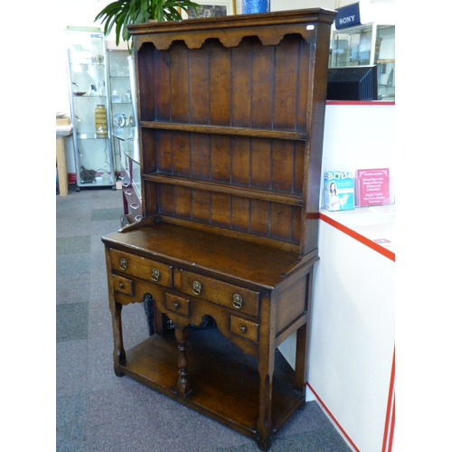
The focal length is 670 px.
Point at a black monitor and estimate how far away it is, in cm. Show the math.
Position in the image: (353, 83)
Opposite edges: (327, 86), (376, 81)
Size in the image = sqrt((376 - 327)^2 + (86 - 81)^2) = 49 px
Real size ≈ 28.5 cm
Depth = focal length * real size / size in the image = 670 * 28.5 / 49 = 389.7 cm
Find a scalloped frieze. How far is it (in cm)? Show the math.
Position in the image: (227, 36)
Opposite edges: (135, 42), (315, 31)
Size in the image = sqrt((315 - 135)^2 + (42 - 31)^2) = 180 px
Real size ≈ 92.8 cm
Depth = focal length * real size / size in the image = 670 * 92.8 / 180 = 345.4 cm
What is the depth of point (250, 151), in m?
3.74
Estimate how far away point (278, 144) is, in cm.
362.1
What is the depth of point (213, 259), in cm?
357.1
